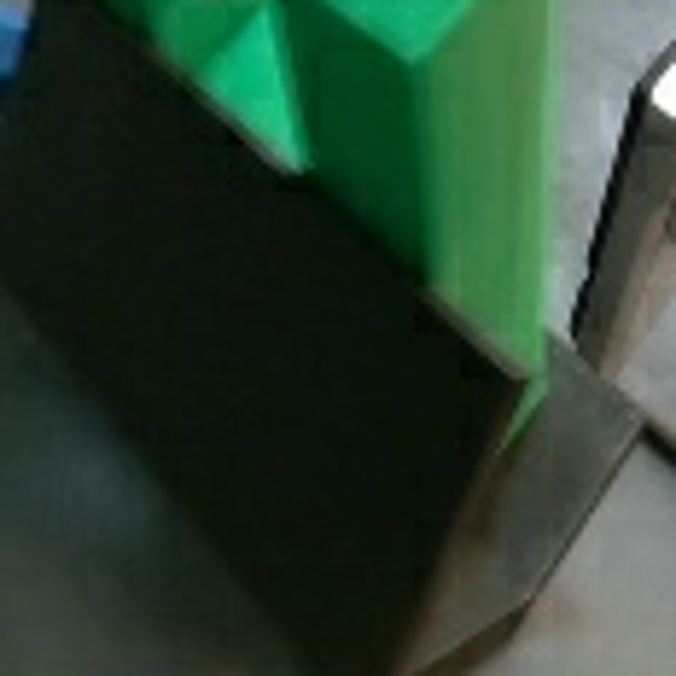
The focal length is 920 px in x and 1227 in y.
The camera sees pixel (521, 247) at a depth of 15 centimeters.
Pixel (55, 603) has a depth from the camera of 13 centimeters.
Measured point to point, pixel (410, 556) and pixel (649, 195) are 5 centimeters apart.
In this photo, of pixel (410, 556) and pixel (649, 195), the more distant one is pixel (410, 556).
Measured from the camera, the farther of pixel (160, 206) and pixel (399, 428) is pixel (160, 206).
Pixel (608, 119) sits 41 centimeters from the camera.
